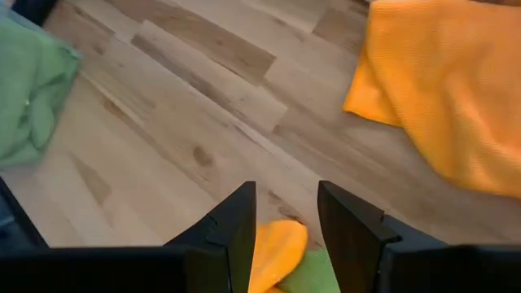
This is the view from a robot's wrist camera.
Query: how far r the fingers from the orange cloth at pixel (281, 239)
Answer in mm.
Result: Roughly 174 millimeters
Query: So is the orange microfiber towel at pixel (436, 85) left of the fingers, or right of them?
Result: Right
Query: Ignoring left-right and up-down, how far ahead of the fingers along the gripper's pointing direction is the orange microfiber towel at pixel (436, 85)? Answer in mm.
Result: Roughly 150 millimeters
Query: up or down in the picture so the gripper points at the orange microfiber towel at pixel (436, 85)
Result: Up
